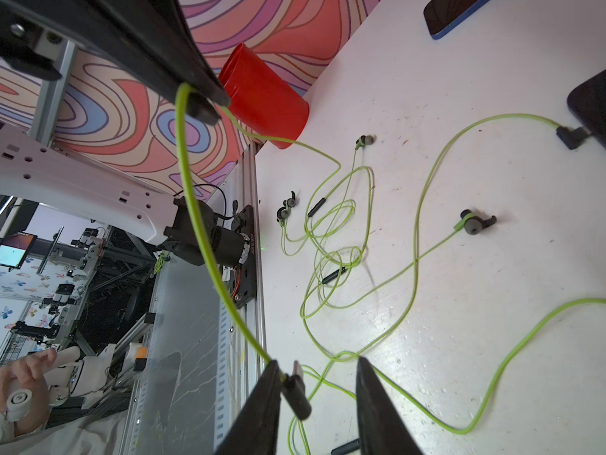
claw tip to the blue-edged end phone at (x=451, y=14) distance: 0.41 m
